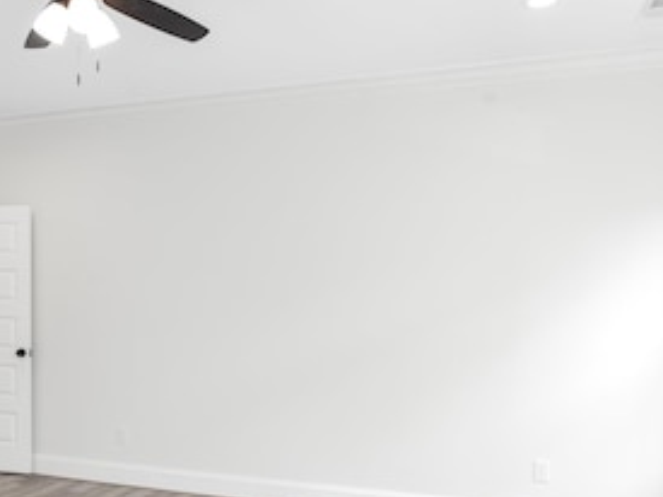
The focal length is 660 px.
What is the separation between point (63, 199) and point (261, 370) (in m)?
2.12

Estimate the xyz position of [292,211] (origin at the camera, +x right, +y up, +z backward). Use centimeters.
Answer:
(-31, 25, -477)

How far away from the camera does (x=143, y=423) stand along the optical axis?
15.7ft

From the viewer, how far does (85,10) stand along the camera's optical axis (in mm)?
2543

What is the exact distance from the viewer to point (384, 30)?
399 centimetres

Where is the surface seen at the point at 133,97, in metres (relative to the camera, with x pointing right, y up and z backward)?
(-1.50, 1.12, -4.84)

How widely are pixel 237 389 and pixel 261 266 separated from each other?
0.91m

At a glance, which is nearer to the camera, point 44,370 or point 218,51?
point 218,51

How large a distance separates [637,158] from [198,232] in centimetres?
278

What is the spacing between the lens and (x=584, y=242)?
446cm

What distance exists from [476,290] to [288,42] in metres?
1.94

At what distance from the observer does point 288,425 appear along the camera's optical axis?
459 cm

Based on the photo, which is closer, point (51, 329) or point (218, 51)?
point (218, 51)

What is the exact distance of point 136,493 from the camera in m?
4.53

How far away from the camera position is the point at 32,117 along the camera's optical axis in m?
5.15

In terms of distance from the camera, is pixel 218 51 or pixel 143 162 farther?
pixel 143 162

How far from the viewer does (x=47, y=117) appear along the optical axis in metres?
5.14

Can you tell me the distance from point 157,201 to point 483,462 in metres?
2.89

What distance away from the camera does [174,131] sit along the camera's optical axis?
496cm

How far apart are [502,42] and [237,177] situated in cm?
186

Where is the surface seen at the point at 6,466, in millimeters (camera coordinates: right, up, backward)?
(-2632, -1769, -4798)
